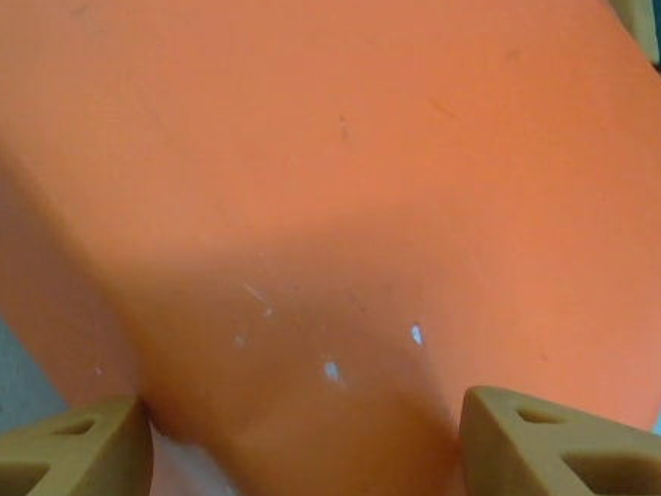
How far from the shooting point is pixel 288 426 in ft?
0.283

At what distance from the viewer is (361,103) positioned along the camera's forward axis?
0.102 meters

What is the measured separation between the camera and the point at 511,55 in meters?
0.123

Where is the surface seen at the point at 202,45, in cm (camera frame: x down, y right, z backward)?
(-3.1, -2.0, -8.8)

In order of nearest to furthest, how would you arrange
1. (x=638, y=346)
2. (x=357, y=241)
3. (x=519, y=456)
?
(x=519, y=456) → (x=357, y=241) → (x=638, y=346)

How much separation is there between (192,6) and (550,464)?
79mm

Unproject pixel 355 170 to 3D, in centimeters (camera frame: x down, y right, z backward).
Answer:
(-1.3, 0.4, -9.9)

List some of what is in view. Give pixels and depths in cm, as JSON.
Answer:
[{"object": "paper", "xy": [274, 112], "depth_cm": 9.3}]

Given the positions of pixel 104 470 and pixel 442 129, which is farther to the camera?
pixel 442 129

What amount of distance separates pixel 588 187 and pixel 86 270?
10.1 cm

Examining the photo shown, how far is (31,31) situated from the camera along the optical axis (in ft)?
0.250

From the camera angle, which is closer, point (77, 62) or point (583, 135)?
point (77, 62)

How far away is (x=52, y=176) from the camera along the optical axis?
75 millimetres

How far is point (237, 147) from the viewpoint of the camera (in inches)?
3.49

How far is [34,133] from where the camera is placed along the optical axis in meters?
0.075

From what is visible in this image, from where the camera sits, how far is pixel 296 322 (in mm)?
89

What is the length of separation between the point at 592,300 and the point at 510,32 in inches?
2.25

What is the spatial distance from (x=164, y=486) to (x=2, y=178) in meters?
0.066
